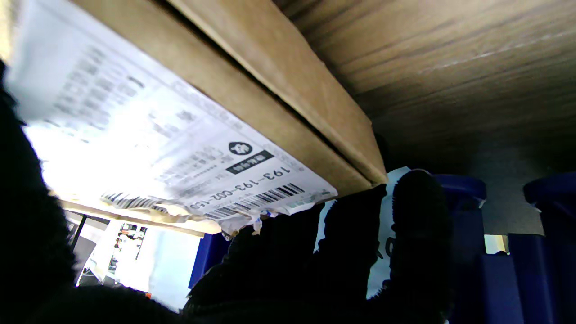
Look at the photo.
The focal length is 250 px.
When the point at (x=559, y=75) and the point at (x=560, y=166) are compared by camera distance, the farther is the point at (x=560, y=166).
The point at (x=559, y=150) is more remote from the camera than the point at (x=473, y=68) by 0.035m.
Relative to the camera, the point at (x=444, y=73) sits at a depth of 0.091m.
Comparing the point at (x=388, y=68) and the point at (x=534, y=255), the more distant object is the point at (x=534, y=255).
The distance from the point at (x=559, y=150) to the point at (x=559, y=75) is 0.063m.
